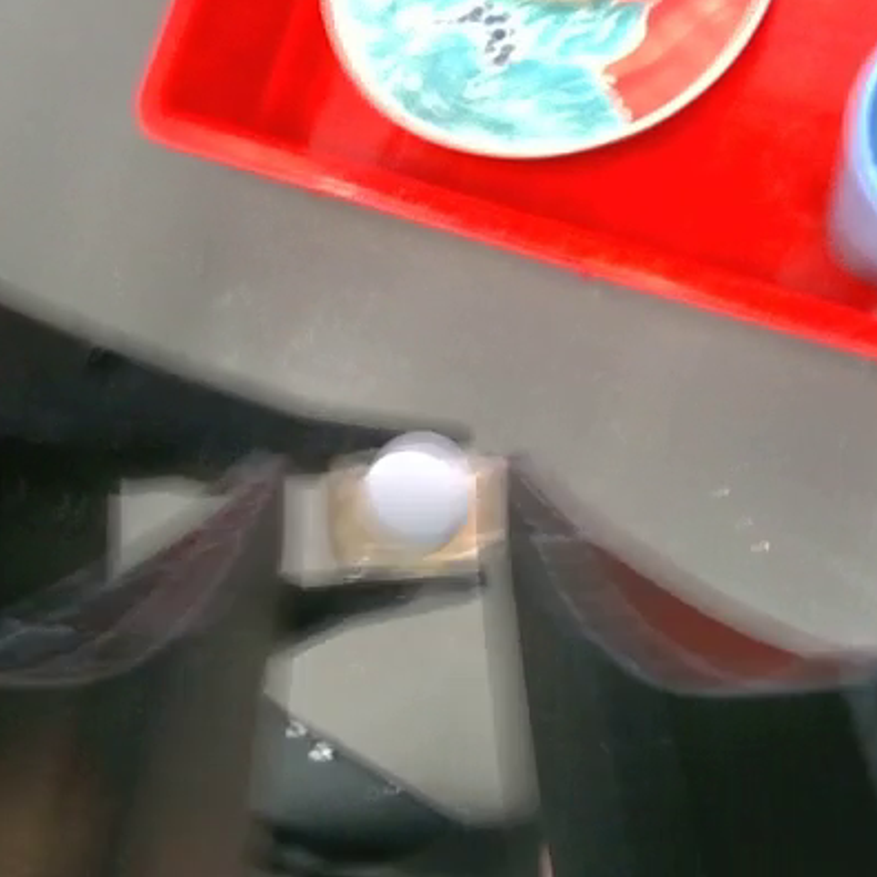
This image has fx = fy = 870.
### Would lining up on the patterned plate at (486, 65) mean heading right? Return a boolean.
True

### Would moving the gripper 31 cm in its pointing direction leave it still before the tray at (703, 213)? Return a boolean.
False

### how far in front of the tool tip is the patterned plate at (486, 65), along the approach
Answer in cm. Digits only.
30.0

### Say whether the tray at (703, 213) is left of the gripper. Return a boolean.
False

